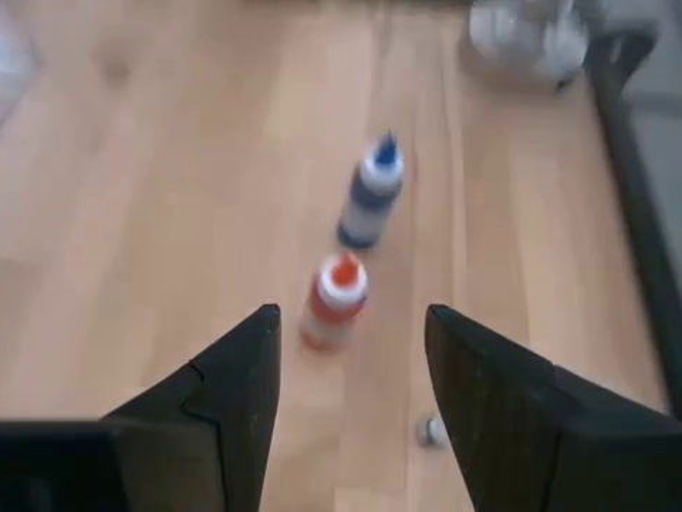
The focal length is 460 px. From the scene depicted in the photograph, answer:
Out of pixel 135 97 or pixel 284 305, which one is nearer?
pixel 284 305

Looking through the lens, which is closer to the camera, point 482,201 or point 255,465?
point 255,465

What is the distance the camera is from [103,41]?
1.492 feet

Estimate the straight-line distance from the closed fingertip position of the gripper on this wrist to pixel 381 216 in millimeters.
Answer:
235

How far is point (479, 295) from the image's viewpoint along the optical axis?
1.252 feet

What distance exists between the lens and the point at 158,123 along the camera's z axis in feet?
1.363

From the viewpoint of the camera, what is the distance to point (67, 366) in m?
0.304

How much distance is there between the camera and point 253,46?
1.583ft

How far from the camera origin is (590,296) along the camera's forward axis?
396 mm

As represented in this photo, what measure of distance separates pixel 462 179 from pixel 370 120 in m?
0.106

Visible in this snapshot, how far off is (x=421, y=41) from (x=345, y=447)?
43.4 cm

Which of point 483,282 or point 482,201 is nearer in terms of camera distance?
point 483,282

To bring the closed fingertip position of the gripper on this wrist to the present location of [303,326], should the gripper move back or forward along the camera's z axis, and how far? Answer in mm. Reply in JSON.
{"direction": "forward", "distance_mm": 219}

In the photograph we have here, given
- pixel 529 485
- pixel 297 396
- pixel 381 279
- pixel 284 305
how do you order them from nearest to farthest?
pixel 529 485 < pixel 297 396 < pixel 284 305 < pixel 381 279

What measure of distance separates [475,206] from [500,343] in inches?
13.97

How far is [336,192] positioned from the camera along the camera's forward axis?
0.408m

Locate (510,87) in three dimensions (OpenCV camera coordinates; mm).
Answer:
(175, -174, 491)

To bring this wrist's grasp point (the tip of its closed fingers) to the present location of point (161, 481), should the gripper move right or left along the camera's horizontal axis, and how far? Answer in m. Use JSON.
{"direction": "left", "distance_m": 0.018}

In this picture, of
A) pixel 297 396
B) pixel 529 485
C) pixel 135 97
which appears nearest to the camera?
pixel 529 485

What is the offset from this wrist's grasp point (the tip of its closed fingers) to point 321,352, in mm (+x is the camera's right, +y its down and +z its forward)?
(-16, 52, 227)

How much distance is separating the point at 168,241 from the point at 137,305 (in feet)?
0.190

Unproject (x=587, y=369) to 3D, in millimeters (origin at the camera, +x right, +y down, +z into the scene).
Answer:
(186, 86, 365)

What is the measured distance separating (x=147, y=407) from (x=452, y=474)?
0.984ft

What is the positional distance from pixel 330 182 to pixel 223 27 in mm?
231

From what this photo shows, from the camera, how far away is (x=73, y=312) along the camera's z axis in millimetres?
322

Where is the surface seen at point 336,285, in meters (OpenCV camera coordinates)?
(-0.003, 0.016, 0.260)

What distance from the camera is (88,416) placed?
0.292 metres
